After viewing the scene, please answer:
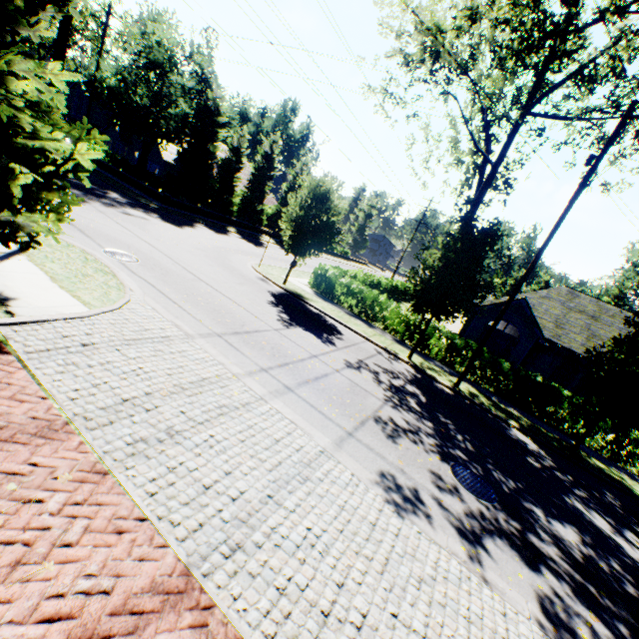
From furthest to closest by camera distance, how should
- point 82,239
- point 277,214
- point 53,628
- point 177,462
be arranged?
point 277,214 → point 82,239 → point 177,462 → point 53,628

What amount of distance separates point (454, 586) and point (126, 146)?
56701 mm

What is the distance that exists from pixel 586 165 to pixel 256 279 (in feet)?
48.4

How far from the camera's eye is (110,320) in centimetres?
731

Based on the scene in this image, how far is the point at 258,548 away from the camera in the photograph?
159 inches

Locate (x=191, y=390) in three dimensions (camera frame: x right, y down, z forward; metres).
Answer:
(-2.50, 1.39, 6.23)

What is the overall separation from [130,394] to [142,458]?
1.41 meters

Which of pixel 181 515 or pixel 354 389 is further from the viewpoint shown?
pixel 354 389

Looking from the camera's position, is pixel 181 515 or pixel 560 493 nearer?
pixel 181 515

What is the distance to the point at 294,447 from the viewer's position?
19.7 ft

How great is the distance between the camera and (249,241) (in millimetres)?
29438

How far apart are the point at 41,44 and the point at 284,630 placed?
58.7 meters

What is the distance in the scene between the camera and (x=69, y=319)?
6703 mm

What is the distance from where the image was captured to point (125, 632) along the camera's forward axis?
279 centimetres

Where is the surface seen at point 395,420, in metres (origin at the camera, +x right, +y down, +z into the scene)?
(2.13, 2.82, 8.91)

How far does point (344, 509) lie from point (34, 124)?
8.11 m

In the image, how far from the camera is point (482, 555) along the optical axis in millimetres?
5594

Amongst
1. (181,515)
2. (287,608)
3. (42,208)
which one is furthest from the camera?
(42,208)

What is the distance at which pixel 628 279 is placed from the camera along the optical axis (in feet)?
197

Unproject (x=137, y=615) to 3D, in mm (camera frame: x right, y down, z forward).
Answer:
(-1675, 2722, 2938)

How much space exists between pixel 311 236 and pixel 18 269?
455 inches

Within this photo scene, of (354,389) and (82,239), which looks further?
(82,239)

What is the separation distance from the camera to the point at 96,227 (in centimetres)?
1347
